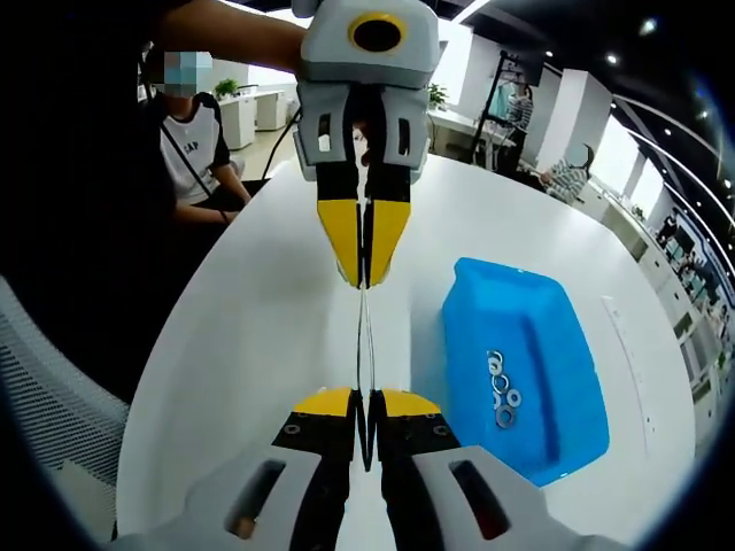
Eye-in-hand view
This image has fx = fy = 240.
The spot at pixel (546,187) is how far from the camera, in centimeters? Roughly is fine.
That's 153 centimeters.
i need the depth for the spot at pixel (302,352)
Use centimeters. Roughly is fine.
The depth is 16 centimeters.
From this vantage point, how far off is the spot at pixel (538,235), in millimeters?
Roughly 359 millimeters from the viewpoint.
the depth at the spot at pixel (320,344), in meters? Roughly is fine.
That's 0.17 meters.
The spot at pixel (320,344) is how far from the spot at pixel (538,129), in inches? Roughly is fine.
They're about 175 inches apart.
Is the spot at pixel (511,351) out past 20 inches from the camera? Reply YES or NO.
NO
